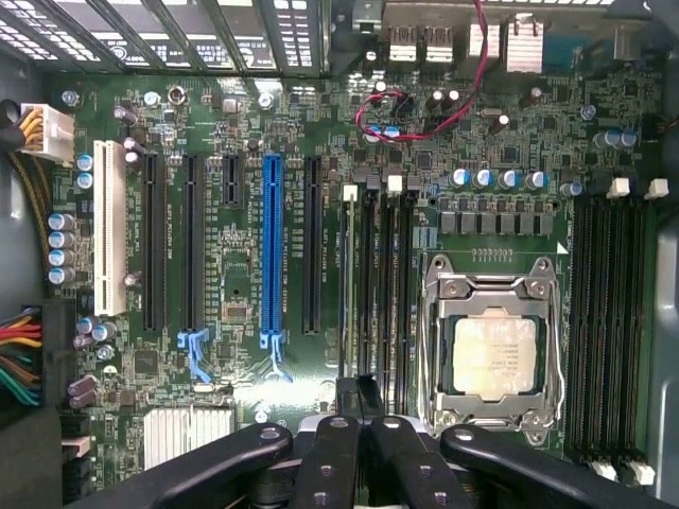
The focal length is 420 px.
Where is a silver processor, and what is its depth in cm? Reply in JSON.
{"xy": [494, 355], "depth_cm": 21.8}
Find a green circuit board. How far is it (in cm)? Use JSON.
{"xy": [510, 147], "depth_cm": 21.9}
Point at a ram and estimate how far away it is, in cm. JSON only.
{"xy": [351, 286], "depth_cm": 21.8}
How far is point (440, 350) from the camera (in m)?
0.219
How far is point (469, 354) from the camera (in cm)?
21.7
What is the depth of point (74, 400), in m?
0.207
